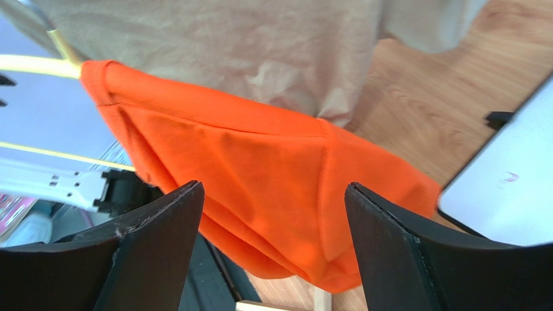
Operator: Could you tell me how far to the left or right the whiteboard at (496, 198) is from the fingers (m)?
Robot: 0.234 meters right
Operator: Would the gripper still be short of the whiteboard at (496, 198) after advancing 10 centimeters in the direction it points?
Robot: No
